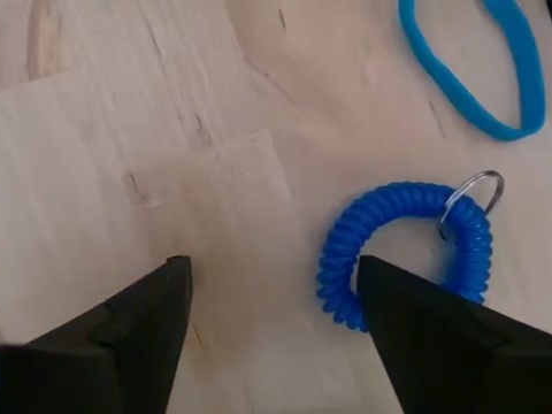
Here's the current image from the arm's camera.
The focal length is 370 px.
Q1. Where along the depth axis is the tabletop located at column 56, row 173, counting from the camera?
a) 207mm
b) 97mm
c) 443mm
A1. b)

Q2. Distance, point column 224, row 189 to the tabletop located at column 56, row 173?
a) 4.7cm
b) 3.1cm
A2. a)

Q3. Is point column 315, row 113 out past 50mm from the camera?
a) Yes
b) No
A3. a)

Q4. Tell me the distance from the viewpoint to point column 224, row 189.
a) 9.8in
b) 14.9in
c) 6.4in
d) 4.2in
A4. d)

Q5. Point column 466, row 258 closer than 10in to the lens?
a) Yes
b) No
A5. a)

